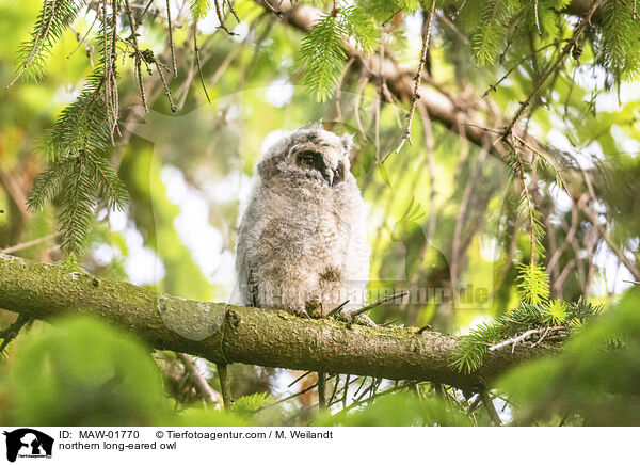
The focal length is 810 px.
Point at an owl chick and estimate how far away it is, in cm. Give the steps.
Pixel: (304, 228)
Edge pixels: (298, 314), (315, 126)
Size in pixels = sqrt((315 - 298)^2 + (314 - 126)^2) = 189 px
Actual size ≈ 23.4 cm
Distance from the camera = focal length * actual size / size in pixels = 810 * 23.4 / 189 = 100.3 cm
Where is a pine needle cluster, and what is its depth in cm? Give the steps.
Pixel: (79, 163)
Edge pixels: (68, 255), (105, 25)
Size in pixels = sqrt((105 - 68)^2 + (255 - 25)^2) = 233 px
Actual size ≈ 28.1 cm
Distance from the camera = focal length * actual size / size in pixels = 810 * 28.1 / 233 = 97.7 cm
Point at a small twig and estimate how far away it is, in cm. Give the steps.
Pixel: (198, 62)
Edge pixels: (193, 23), (209, 103)
Size in pixels = sqrt((209 - 193)^2 + (103 - 23)^2) = 82 px
Actual size ≈ 9.1 cm
Distance from the camera = focal length * actual size / size in pixels = 810 * 9.1 / 82 = 89.9 cm
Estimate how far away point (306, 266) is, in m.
1.030
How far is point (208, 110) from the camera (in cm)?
90.2
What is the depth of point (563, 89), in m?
1.178
